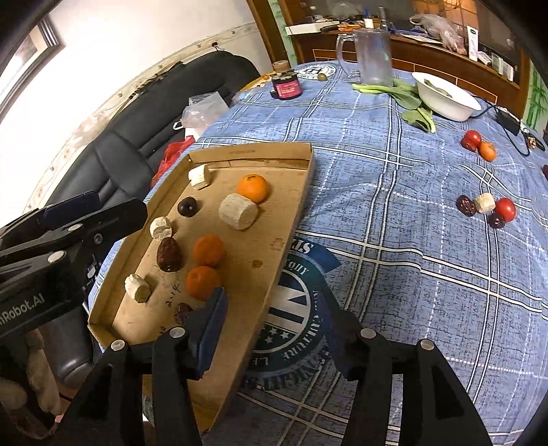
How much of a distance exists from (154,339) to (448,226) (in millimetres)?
338

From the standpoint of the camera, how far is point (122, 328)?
200 mm

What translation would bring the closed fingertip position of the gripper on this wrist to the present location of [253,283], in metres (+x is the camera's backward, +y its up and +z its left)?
(-0.065, -0.008, 0.018)

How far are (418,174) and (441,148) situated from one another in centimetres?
8.8

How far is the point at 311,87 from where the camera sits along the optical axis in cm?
40.0

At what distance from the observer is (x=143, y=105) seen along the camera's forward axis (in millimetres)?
790

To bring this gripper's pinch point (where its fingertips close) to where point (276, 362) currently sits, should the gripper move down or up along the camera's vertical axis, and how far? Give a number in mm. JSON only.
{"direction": "down", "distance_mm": 69}

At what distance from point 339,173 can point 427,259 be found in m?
0.143

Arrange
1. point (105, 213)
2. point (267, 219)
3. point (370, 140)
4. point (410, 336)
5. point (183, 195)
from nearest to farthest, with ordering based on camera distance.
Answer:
point (105, 213), point (410, 336), point (267, 219), point (370, 140), point (183, 195)

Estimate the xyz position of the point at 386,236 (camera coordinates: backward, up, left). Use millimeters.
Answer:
(-184, 0, -113)

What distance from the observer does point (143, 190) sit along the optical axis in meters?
0.896

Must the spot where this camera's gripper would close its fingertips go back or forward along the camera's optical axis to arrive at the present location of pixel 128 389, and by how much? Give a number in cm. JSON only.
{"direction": "back", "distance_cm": 8.4}

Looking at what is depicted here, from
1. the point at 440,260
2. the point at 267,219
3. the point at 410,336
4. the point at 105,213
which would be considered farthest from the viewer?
the point at 267,219

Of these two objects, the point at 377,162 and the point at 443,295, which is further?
the point at 377,162

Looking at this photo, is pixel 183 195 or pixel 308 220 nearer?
pixel 308 220

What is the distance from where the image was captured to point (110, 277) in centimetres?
21.0

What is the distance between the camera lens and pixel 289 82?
0.356m

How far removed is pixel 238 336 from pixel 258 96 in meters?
0.489

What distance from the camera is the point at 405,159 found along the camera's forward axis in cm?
22.2

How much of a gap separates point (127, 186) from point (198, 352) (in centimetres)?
108.0

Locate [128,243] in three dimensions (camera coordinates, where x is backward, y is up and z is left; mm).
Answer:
(-236, -10, 190)

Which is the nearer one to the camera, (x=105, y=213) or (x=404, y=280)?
(x=105, y=213)

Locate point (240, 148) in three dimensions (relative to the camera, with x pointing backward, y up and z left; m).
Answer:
(-0.265, 0.119, 0.042)

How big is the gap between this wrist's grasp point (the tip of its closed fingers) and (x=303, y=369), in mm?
77

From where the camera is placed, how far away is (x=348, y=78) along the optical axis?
392 mm

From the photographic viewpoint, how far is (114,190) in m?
0.818

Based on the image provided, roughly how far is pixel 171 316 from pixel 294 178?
0.214 meters
